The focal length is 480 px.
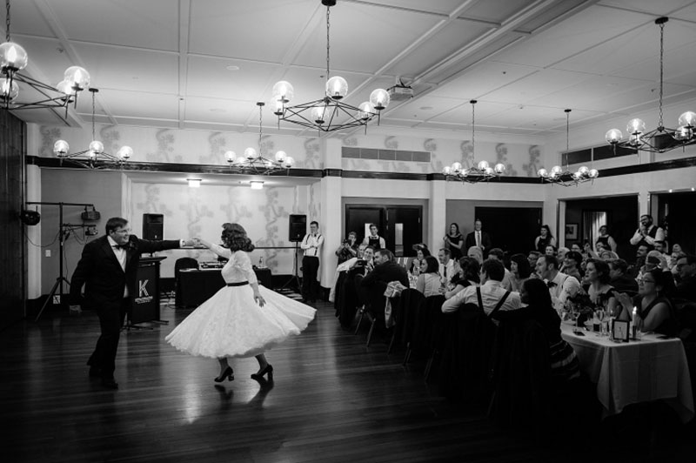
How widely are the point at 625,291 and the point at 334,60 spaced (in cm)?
449

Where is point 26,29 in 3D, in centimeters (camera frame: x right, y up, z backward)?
(-362, 228, -539)

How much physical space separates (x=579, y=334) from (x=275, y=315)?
2925mm

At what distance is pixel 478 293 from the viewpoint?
435cm

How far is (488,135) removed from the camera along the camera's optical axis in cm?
1204

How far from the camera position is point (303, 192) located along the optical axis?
1277cm

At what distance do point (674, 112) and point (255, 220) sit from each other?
9.51 meters

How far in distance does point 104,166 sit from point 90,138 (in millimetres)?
668

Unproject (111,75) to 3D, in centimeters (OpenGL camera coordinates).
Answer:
(-350, 232, -709)

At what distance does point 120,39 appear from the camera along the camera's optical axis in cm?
576

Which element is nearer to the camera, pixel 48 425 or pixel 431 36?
pixel 48 425

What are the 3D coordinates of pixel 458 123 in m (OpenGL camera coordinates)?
(2.48, 2.44, -10.75)

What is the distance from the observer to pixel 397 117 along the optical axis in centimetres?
1020

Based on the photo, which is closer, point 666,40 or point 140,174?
point 666,40

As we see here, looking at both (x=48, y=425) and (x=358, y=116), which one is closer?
(x=48, y=425)

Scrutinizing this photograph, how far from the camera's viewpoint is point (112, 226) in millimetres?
5098

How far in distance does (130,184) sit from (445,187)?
7.61 m

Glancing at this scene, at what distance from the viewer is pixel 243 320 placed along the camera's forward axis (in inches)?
191

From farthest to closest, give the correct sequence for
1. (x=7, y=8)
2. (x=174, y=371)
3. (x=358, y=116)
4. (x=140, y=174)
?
(x=140, y=174)
(x=358, y=116)
(x=174, y=371)
(x=7, y=8)

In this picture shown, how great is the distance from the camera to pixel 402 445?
3.72 metres

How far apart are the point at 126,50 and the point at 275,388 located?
4.59m

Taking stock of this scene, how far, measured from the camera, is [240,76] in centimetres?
713

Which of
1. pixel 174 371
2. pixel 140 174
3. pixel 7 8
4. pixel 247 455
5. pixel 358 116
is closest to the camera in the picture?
pixel 247 455
